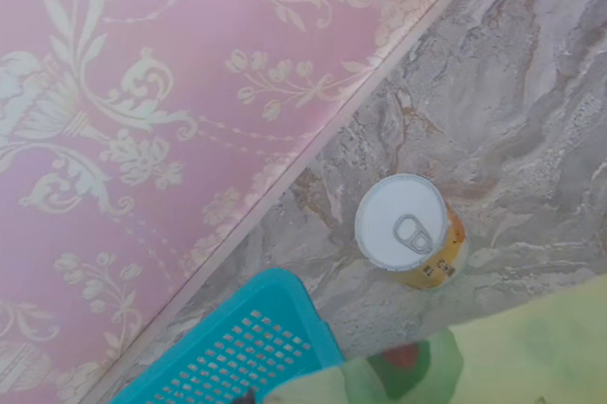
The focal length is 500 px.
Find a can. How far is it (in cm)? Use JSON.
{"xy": [409, 233], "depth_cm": 38.7}
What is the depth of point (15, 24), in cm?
37.9
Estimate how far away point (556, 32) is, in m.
0.445
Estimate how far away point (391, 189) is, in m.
0.411
